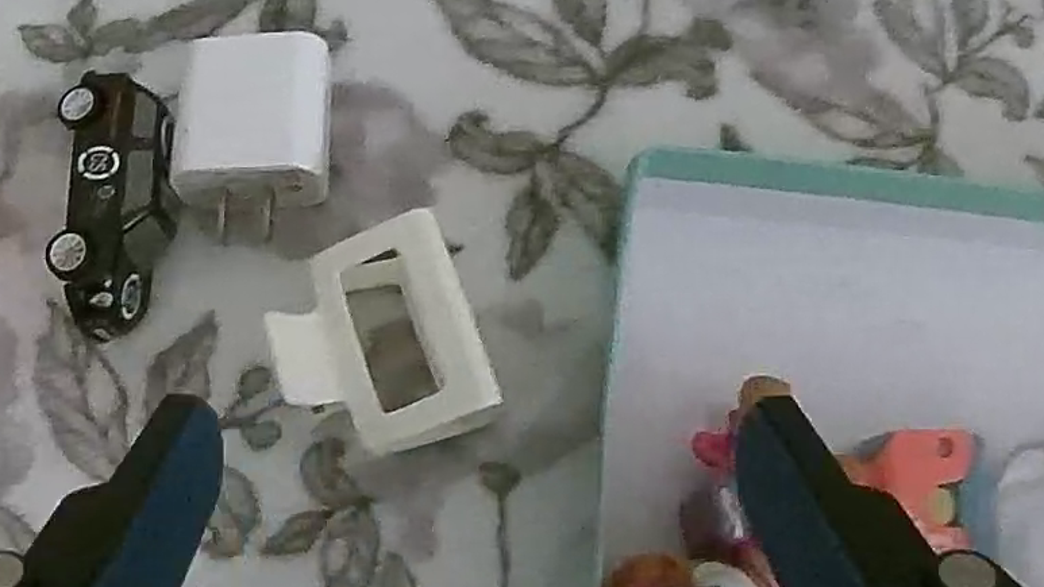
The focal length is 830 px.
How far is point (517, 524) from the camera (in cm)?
19.3
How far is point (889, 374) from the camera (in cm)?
20.7
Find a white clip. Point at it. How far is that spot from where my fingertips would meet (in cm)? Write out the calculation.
Where the fingertips would meet: at (472, 406), depth ~ 13.1 cm
White clip: at (315, 350), depth ~ 18.8 cm
Ahead = object depth - fingertip depth = 18.8 - 13.1 = 5.7 cm
Right of the fingertips ~ -3.6 cm
Down from the fingertips ~ 0.2 cm
Total distance = sqrt(ahead**2 + right**2 + down**2) = sqrt(5.7**2 + (-3.6)**2 + 0.2**2) = 6.7 cm
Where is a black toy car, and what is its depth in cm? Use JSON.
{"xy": [120, 209], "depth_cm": 19.5}
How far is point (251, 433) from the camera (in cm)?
20.1
